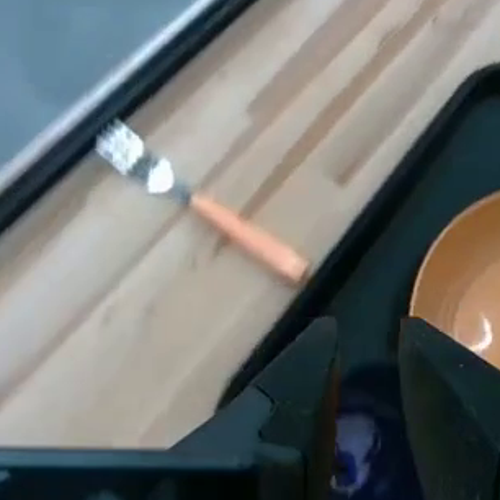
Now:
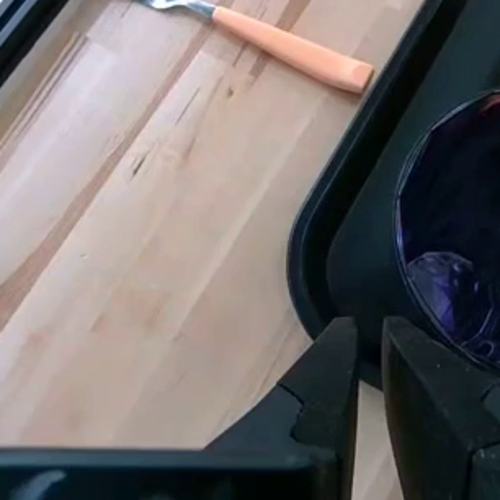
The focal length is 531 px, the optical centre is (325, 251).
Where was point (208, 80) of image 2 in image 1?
[177, 252]
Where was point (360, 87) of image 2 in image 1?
[296, 278]
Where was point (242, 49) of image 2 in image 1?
[208, 231]
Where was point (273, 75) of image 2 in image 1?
[230, 256]
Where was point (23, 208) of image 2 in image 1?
[6, 340]
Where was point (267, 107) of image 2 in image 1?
[221, 280]
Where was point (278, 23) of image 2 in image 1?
[241, 212]
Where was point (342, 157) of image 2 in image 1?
[272, 337]
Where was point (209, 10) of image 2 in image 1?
[187, 194]
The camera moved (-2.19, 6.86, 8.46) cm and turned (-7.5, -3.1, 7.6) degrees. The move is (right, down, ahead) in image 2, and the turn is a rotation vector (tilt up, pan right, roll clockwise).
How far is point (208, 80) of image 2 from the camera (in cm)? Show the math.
In image 1: (177, 252)
Lens distortion: small
With the camera's turn undone = (177, 252) rotated by (7.5, 3.1, -7.6) degrees = (204, 200)
Shift in y = 200 - 80 = 120 px
Pixels from centre = 200 - 251 = -51 px
Depth = (focal length × move down - pixels from centre × move ahead) / shift = (531 × 6.86 - (-51) × 8.46) / 120 = (3642.66 - (-431.46)) / 120 = 4074.12 / 120 = 34.0 cm
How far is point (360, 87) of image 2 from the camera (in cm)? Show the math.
In image 1: (296, 278)
Lens distortion: small
With the camera's turn undone = (296, 278) rotated by (7.5, 3.1, -7.6) degrees = (324, 210)
Shift in y = 210 - 87 = 123 px
Pixels from centre = 210 - 251 = -41 px
Depth = (focal length × move down - pixels from centre × move ahead) / shift = (531 × 6.86 - (-41) × 8.46) / 123 = (3642.66 - (-346.86)) / 123 = 3989.52 / 123 = 32.4 cm
